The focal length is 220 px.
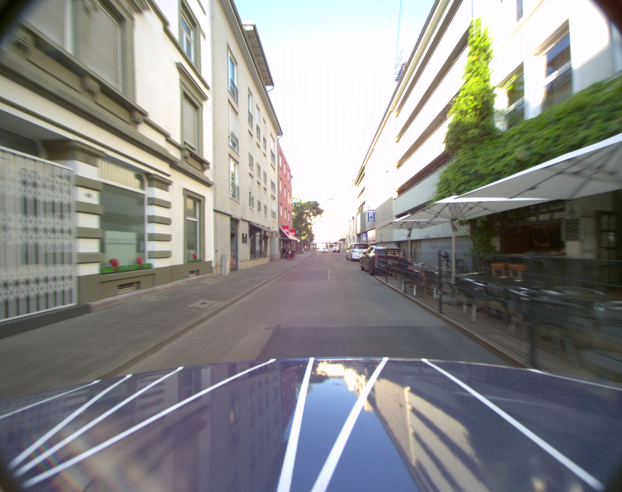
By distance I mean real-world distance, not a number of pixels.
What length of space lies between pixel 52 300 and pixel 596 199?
938cm

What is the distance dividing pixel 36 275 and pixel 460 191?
36.6 ft

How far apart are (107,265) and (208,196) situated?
526 centimetres

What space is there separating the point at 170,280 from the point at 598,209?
1269cm

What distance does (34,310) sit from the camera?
3919 millimetres

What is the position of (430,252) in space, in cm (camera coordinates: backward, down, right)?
(-1387, 24, 751)

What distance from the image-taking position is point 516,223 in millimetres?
7854

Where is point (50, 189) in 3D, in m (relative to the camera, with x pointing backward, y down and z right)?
(-4.21, -1.13, -5.05)

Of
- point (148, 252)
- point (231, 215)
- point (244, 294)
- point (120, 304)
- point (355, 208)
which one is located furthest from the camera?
point (355, 208)

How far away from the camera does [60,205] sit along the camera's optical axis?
14.0ft

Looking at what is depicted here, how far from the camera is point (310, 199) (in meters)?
47.6

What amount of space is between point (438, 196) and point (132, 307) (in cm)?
1136

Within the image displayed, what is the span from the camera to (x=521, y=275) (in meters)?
7.25

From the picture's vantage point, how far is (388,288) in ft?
26.2

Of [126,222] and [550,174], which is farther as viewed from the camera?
[126,222]

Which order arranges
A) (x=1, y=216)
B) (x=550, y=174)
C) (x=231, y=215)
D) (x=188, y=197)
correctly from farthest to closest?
(x=231, y=215), (x=188, y=197), (x=1, y=216), (x=550, y=174)

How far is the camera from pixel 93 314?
4.73 m

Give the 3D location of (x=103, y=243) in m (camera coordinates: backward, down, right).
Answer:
(-5.25, -0.12, -5.03)

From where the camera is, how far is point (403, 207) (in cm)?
1865

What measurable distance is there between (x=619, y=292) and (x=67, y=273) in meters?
13.1

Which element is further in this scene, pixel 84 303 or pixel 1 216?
pixel 84 303

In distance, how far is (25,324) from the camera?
374 centimetres

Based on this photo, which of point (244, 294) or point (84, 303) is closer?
point (84, 303)
